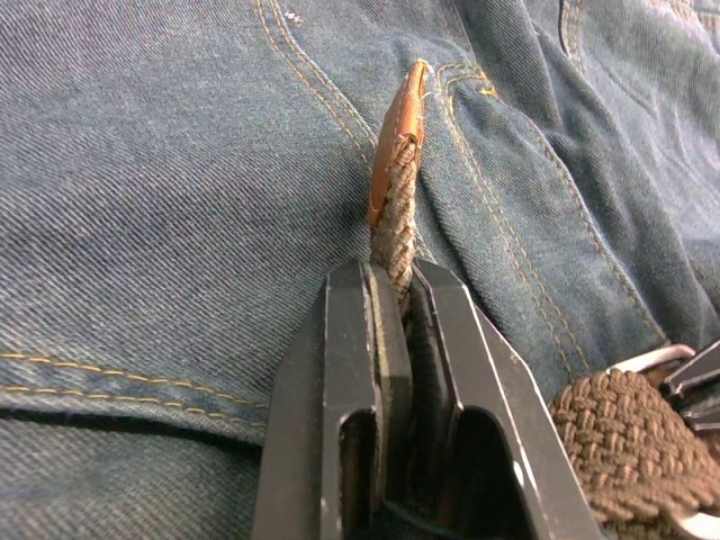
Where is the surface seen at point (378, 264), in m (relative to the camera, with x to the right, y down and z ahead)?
(0.004, -0.001, 0.082)

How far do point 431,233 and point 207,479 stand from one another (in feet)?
0.249

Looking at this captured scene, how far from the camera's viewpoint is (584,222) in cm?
14.0

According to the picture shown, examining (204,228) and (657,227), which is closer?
(204,228)

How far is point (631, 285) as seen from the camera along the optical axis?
13.5 cm

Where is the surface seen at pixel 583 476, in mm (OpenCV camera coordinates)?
(39, 36, 77)

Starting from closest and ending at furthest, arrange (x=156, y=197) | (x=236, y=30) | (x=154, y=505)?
(x=154, y=505)
(x=156, y=197)
(x=236, y=30)

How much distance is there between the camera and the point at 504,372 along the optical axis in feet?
0.202

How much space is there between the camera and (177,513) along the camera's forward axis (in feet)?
0.226

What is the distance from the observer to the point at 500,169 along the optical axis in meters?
0.140

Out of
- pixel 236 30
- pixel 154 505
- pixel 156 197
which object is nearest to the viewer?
pixel 154 505

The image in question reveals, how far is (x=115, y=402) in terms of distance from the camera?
0.236 feet

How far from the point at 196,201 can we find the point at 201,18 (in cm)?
6.8

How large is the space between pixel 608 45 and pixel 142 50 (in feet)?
0.689

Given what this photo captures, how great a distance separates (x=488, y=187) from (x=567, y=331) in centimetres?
4.7

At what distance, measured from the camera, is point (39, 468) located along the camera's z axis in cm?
6.6

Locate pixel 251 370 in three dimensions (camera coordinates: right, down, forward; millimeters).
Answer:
(-21, 20, 86)

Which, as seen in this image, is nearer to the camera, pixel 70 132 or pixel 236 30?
pixel 70 132

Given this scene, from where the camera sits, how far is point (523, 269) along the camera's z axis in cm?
12.2

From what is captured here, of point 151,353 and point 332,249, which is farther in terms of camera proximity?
point 332,249

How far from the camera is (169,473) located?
72 mm

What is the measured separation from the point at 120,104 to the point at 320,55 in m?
0.064
